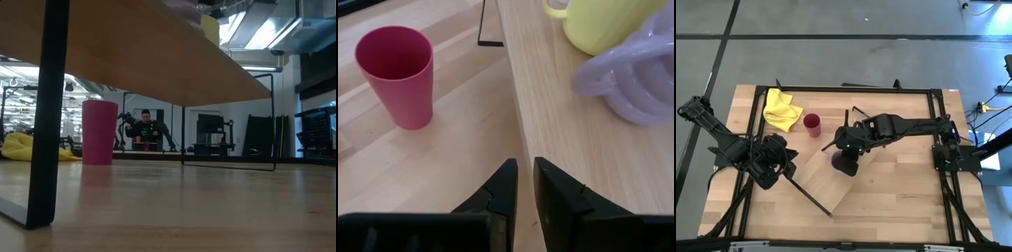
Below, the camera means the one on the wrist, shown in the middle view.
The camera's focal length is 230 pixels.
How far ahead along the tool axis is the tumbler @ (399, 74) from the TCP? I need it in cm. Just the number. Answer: 22
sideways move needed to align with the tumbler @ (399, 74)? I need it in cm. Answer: left by 15
